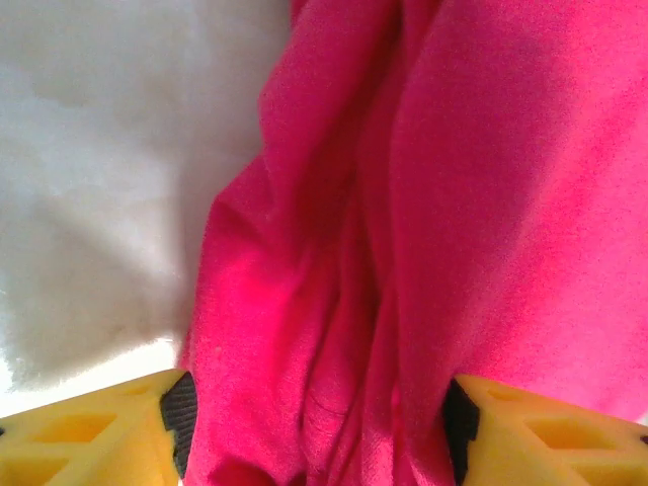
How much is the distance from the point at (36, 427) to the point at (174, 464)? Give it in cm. approx. 3.3 cm
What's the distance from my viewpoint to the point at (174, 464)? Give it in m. approx. 0.089 m
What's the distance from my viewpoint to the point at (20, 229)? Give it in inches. approx. 3.2 in
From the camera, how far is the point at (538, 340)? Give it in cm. approx. 12.3 cm
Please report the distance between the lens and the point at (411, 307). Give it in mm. approx. 94 mm
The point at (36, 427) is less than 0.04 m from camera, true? no
